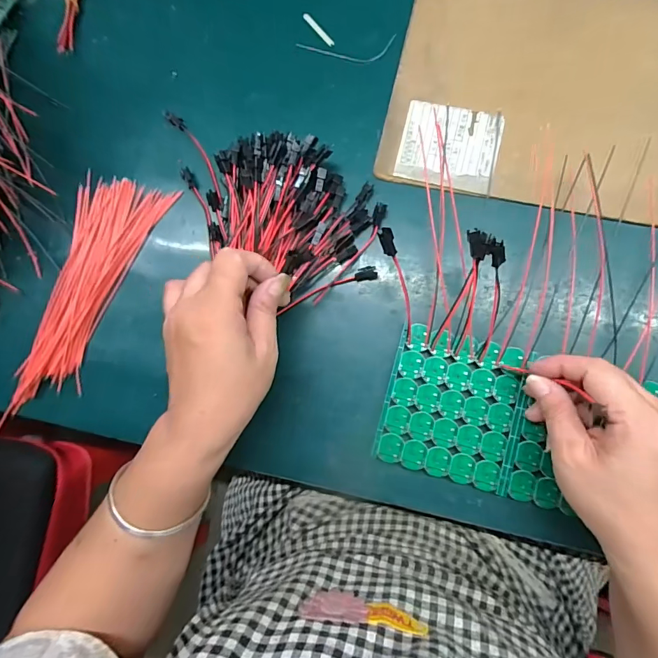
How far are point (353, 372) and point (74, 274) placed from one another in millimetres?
255

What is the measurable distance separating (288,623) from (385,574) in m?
0.077

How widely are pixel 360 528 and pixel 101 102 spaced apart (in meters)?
0.455

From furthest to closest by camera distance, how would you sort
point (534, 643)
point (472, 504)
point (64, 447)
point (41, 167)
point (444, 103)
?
point (64, 447) → point (41, 167) → point (444, 103) → point (472, 504) → point (534, 643)

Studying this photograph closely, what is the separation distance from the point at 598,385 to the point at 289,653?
22.5cm

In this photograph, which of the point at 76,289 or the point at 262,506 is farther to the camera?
the point at 262,506

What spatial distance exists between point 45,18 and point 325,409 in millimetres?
480

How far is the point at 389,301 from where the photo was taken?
33.5 centimetres

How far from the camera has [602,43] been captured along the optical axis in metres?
0.322

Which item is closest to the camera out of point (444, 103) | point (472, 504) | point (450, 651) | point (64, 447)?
point (450, 651)

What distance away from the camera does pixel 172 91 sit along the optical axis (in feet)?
1.250

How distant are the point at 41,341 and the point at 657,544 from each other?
46.4 centimetres

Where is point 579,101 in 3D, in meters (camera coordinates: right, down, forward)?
(0.210, -0.190, 0.324)

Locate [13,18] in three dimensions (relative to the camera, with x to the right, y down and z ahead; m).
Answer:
(-0.306, -0.303, 0.417)

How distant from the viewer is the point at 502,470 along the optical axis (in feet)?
0.974

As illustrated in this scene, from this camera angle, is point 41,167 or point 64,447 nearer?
point 41,167

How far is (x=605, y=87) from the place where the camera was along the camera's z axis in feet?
1.054

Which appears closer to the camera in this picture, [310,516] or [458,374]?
[458,374]

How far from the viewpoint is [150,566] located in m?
0.292

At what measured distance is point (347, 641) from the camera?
218 mm

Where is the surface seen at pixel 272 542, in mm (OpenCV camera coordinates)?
(-52, 204, 397)

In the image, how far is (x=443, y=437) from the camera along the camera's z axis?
0.306m

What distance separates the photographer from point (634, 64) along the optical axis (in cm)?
31.8
